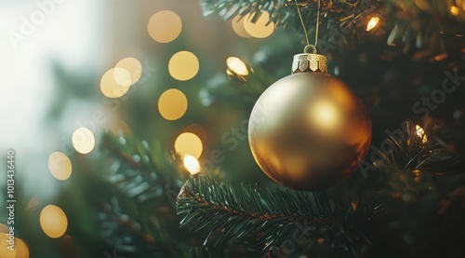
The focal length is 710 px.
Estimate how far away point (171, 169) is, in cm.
49.6
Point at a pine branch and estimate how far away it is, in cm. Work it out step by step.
Position in the image: (268, 214)
Endpoints: (177, 203), (368, 224)
Apparent size = √((368 - 177)² + (224 - 203)²) = 192 px
Actual size ≈ 11.5 cm
Distance from the camera = focal length × actual size / apparent size = 710 × 11.5 / 192 = 42.5 cm
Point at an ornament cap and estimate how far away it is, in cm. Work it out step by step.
Position in the image: (309, 63)
Endpoints: (292, 63), (325, 63)
Apparent size = 325 - 292 = 33 px
Actual size ≈ 1.9 cm
Distance from the camera = focal length × actual size / apparent size = 710 × 1.9 / 33 = 40.9 cm
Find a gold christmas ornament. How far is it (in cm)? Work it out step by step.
Position in the image: (310, 127)
Endpoints: (308, 190), (310, 45)
Apparent size = √((310 - 308)² + (190 - 45)²) = 145 px
Actual size ≈ 7.8 cm
Distance from the camera = focal length × actual size / apparent size = 710 × 7.8 / 145 = 38.2 cm
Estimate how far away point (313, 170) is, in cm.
38.2
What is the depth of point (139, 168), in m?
0.503
